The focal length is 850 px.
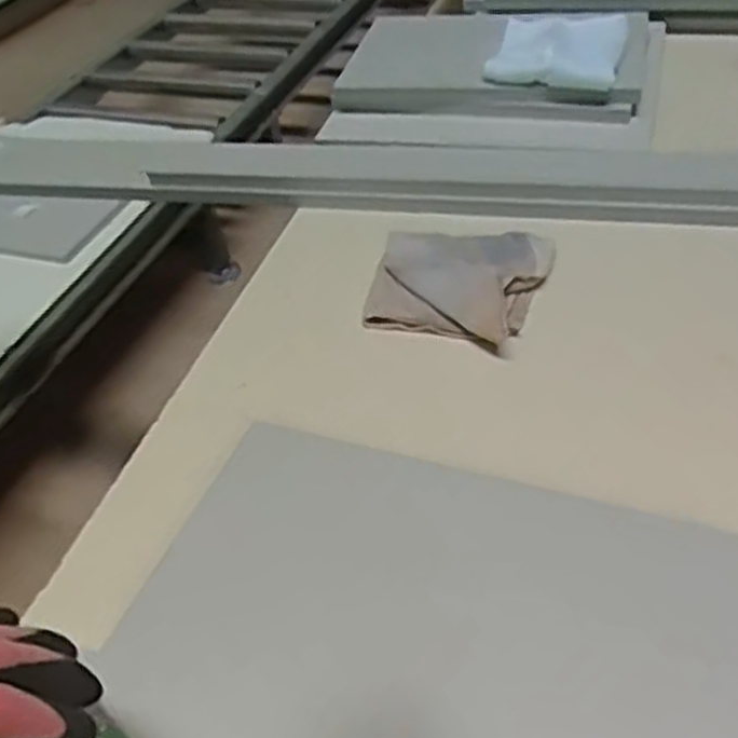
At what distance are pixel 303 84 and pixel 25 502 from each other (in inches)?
57.20

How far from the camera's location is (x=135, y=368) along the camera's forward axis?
1843 millimetres

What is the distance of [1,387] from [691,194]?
117.2 centimetres

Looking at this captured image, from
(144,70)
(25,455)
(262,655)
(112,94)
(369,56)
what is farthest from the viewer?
(144,70)

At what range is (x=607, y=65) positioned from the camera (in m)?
0.911

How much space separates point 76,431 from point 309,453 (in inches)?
49.24

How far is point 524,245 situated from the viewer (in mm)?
774

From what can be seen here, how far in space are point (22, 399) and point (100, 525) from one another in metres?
1.019

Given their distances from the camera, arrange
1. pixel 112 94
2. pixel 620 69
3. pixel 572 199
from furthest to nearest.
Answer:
pixel 112 94 > pixel 620 69 > pixel 572 199

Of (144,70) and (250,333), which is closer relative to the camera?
(250,333)

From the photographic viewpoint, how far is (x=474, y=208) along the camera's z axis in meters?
0.875

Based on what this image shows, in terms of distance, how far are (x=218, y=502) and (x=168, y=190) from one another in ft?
1.495

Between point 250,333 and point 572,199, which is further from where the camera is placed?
point 572,199

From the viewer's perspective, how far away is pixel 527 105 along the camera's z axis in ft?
3.039

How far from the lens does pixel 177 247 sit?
1.871 m

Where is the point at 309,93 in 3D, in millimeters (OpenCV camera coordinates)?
(-182, -839, 2546)

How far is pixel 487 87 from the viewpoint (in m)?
0.925

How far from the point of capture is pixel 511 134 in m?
0.941

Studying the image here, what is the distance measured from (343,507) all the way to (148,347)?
1.302m

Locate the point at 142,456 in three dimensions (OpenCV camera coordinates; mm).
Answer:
(-177, 69, 674)

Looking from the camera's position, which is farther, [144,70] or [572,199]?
[144,70]

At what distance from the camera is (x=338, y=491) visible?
0.628 m

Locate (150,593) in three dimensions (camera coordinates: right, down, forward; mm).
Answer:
(-144, 148, 568)
